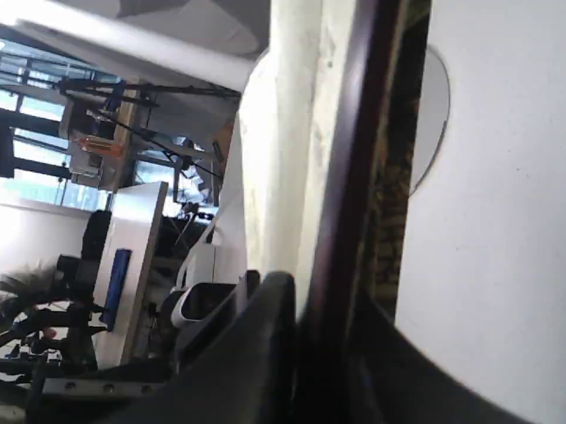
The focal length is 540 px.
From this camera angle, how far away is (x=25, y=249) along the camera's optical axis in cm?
406.8

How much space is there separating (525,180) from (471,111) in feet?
0.26

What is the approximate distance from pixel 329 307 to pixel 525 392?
0.26 meters

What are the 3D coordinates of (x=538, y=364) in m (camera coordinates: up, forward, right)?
(-0.084, 0.295, 0.140)

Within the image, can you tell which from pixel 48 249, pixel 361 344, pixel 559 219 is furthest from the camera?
pixel 48 249

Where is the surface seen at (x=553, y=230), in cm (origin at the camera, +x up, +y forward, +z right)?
(-1.0, 29.7, 15.2)

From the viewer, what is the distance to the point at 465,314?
35.3cm

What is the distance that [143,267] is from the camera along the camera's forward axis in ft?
6.82

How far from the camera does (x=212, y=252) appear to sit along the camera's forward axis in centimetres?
97.9

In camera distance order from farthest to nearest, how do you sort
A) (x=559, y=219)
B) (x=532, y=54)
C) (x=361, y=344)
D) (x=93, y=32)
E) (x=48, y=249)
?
(x=48, y=249) → (x=93, y=32) → (x=532, y=54) → (x=559, y=219) → (x=361, y=344)

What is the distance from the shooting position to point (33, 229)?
4128 mm

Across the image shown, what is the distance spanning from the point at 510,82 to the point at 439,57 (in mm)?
87

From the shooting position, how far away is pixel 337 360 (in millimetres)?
83

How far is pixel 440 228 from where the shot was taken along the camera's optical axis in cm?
39.0

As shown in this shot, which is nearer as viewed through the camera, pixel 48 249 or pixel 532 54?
pixel 532 54

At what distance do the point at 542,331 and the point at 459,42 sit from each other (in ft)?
0.75

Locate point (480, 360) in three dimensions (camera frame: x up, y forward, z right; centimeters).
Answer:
(-9.2, 33.5, 12.3)

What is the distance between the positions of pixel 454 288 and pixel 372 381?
12.38 inches

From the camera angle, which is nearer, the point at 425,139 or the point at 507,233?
the point at 507,233

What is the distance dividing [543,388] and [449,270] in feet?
0.34

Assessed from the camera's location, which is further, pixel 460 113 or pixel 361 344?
pixel 460 113

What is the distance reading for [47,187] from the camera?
4244mm

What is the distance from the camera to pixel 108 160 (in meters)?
3.38
